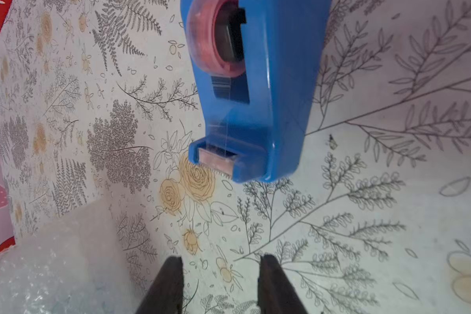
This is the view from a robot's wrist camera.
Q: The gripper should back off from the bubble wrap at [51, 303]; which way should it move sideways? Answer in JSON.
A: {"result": "right"}
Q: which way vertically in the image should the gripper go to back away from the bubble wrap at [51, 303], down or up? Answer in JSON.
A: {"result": "up"}
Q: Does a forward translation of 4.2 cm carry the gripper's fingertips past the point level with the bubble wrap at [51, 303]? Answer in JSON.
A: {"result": false}
